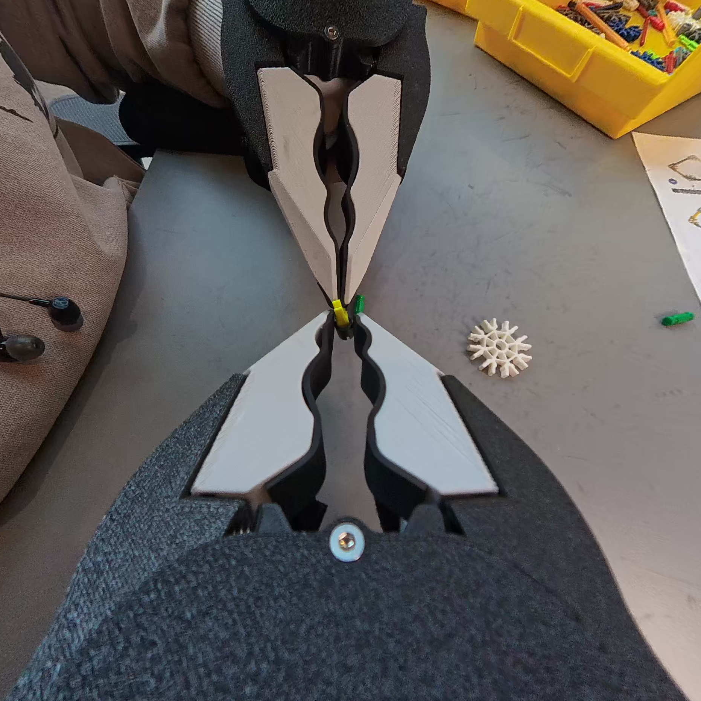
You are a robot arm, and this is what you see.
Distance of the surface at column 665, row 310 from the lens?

Around 20.9cm.

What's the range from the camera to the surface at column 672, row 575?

The surface at column 672, row 575 sits about 15.1cm away.

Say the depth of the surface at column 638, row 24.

Roughly 34.8cm from the viewpoint.

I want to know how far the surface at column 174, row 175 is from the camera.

The depth is 24.0cm.

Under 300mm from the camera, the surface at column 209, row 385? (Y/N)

Y.

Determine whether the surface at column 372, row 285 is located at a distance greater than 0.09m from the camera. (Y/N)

Y.

